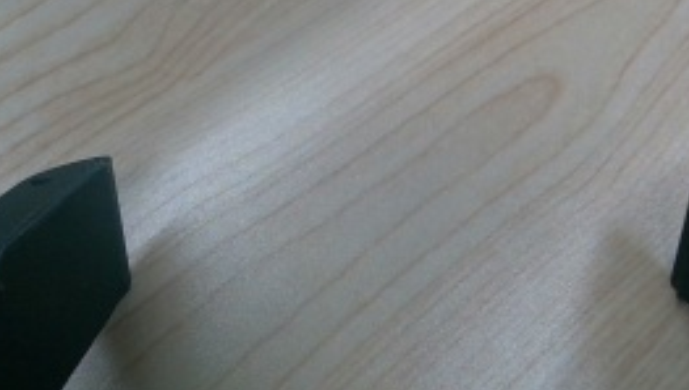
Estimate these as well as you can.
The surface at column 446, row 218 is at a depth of 4 inches.
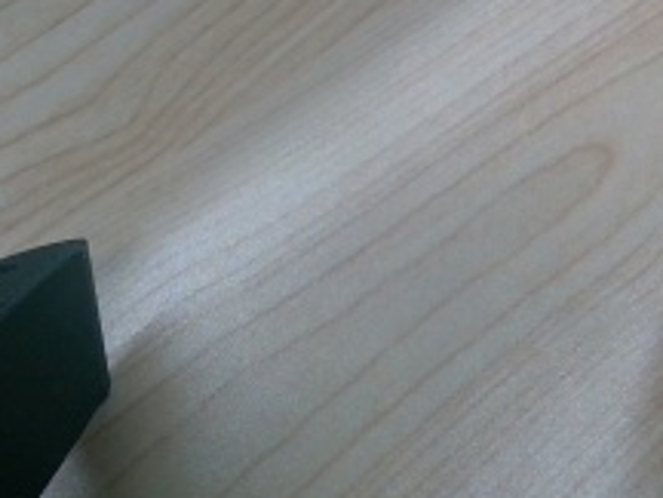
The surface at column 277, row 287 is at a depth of 4 inches.
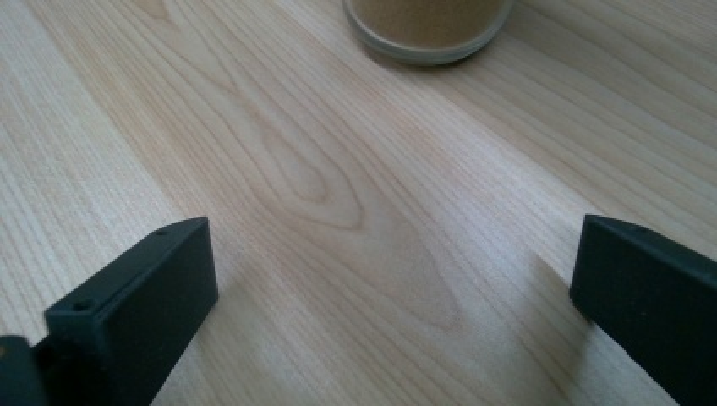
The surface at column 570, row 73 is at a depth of 4 inches.
